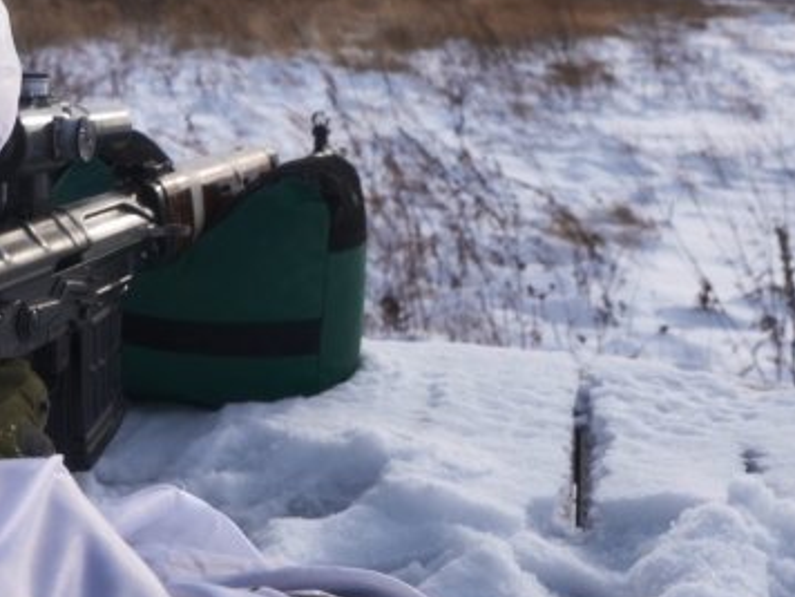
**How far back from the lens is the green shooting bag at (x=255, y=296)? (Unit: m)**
1.4

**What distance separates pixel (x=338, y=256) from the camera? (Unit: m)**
1.4

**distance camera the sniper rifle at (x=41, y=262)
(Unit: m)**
1.1

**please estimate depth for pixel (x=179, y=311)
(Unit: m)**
1.4

